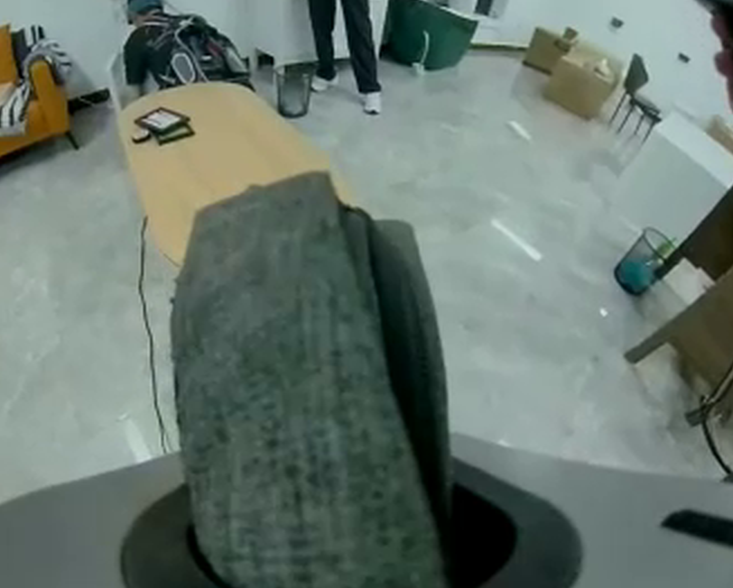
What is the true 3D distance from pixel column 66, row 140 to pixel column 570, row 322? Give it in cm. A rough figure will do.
273 cm.
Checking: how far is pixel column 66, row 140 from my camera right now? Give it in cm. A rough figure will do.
139 cm.
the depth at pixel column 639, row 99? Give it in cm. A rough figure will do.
261 cm.
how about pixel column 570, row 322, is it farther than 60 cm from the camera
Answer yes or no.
Yes.
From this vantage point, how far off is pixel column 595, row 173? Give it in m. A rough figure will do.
2.14 m.
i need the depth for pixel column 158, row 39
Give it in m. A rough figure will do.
1.06 m.
